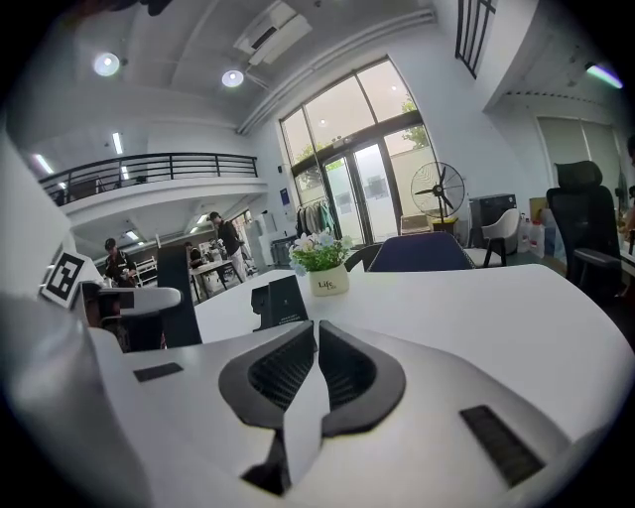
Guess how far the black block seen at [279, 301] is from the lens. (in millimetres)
296

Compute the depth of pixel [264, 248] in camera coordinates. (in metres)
4.801

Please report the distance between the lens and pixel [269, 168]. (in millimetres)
4288

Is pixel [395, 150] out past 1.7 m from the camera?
Yes

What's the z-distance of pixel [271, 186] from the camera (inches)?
174.5

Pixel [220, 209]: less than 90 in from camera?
No

